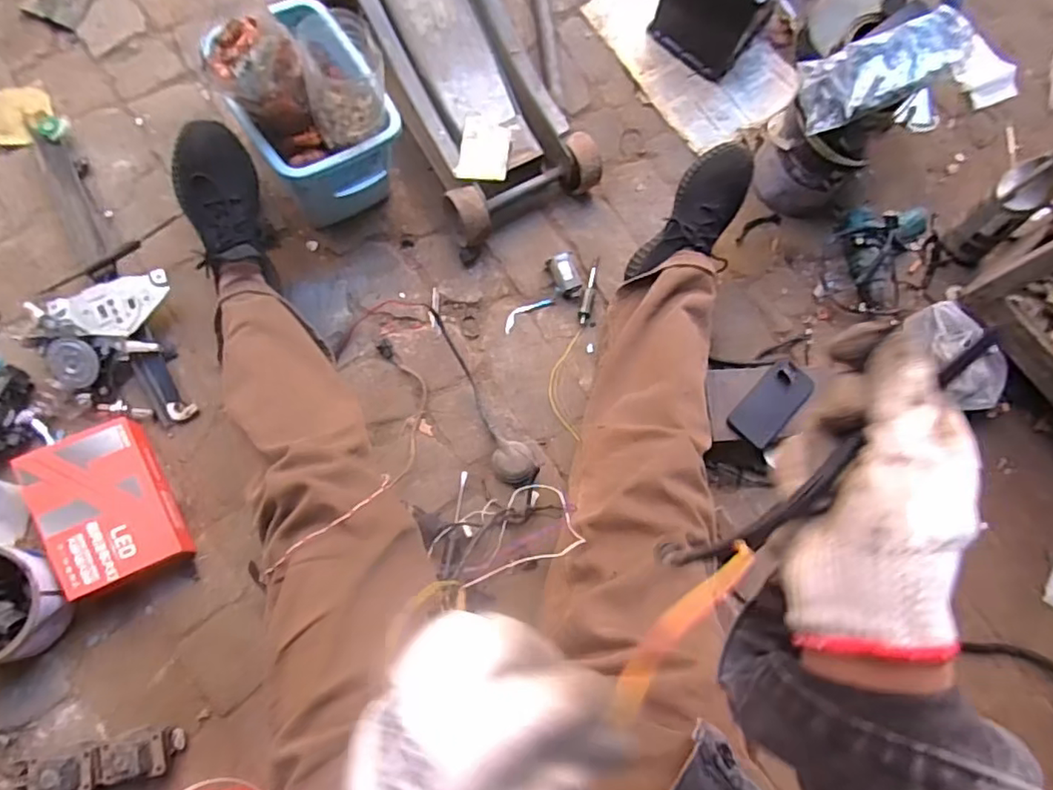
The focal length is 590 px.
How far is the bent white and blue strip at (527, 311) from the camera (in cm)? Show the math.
Endpoints: (504, 332), (553, 299)
Physical size ≈ 9.7 cm
Size in the image = √((553 − 504)² + (332 − 299)²) = 59 px
Depth = focal length × physical size ÷ size in the image = 590 × 9.7 ÷ 59 = 97.0 cm
